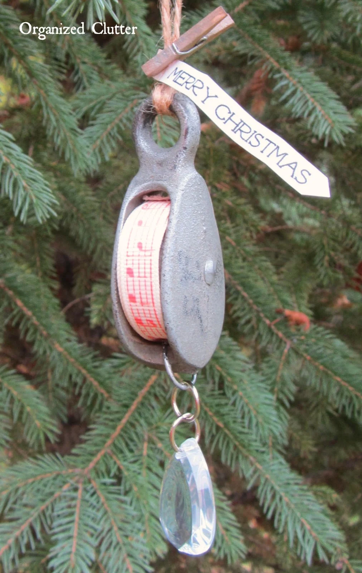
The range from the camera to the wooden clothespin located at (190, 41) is 0.272 m.
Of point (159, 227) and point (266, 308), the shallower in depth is point (159, 227).
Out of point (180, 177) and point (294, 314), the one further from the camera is point (294, 314).
